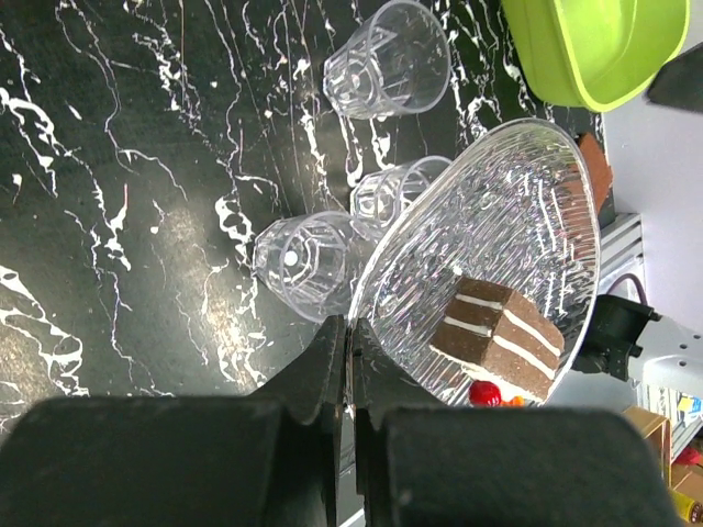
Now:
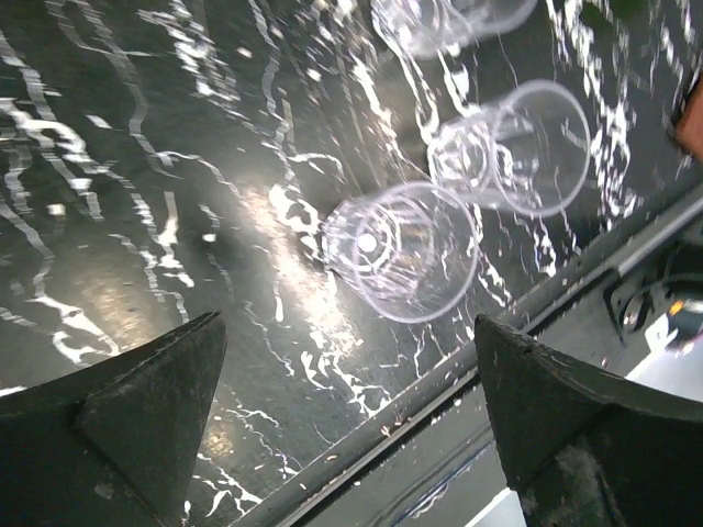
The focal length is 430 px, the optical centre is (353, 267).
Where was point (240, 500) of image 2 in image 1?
hidden
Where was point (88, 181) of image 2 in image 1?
[51, 160]
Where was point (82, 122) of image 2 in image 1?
[59, 110]
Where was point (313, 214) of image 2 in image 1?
[248, 226]
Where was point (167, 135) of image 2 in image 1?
[133, 136]
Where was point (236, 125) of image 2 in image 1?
[196, 140]
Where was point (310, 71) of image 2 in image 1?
[266, 111]
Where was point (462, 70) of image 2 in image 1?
[386, 135]
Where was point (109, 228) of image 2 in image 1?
[65, 205]
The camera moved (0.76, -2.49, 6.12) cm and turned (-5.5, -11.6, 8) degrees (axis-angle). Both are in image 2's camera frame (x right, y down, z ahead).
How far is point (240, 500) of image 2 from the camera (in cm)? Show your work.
Same point in image 1: hidden, so can't triangulate
Estimated depth ≈ 32.9 cm
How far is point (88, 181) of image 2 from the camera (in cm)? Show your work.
Same point in image 1: (51, 160)
Lens distortion: small
With the camera's turn undone = (51, 160) rotated by (5.5, 11.6, -8) degrees = (148, 164)
Disparity in x = 148 - 88 = 60 px
Pixels from centre = 148 - 353 = -205 px
Depth = (focal length * move right - pixels from centre * move ahead) / disparity = (430 * 0.76 - (-205) * 6.12) / 60 = (326.8 - (-1254.6)) / 60 = 1581.4 / 60 = 26.4 cm
